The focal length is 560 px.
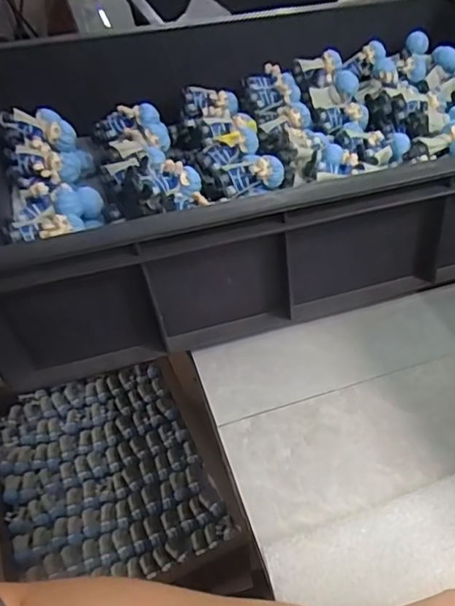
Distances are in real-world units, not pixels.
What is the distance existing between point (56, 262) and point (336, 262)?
0.691ft

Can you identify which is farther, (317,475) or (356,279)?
(356,279)

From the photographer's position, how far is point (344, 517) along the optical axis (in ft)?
1.07

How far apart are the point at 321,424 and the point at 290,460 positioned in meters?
0.04

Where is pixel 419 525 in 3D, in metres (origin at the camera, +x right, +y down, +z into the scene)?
(0.119, 0.139, 0.314)

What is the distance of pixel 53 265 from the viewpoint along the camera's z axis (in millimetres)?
383

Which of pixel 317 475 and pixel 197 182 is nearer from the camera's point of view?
pixel 317 475

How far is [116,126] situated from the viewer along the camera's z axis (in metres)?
0.67

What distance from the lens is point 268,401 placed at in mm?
418

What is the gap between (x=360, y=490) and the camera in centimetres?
34.6

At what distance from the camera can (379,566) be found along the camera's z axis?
29.9 cm

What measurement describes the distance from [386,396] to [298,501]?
0.11 meters

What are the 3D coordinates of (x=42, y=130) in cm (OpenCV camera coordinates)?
(-17.2, -16.0, 62.5)

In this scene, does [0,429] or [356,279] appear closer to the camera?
[356,279]

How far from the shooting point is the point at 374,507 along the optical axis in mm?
329

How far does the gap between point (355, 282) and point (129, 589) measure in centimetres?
30.0

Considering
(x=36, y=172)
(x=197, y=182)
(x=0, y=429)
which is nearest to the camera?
(x=197, y=182)

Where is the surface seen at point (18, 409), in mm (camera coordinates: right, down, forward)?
(-428, 241, 1256)

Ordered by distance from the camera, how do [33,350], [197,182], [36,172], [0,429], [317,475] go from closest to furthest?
[317,475]
[33,350]
[197,182]
[36,172]
[0,429]

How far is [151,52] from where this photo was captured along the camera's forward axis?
688 millimetres

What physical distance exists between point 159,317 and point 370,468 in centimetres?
19.5

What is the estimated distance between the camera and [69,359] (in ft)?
1.49

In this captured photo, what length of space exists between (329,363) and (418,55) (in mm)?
459
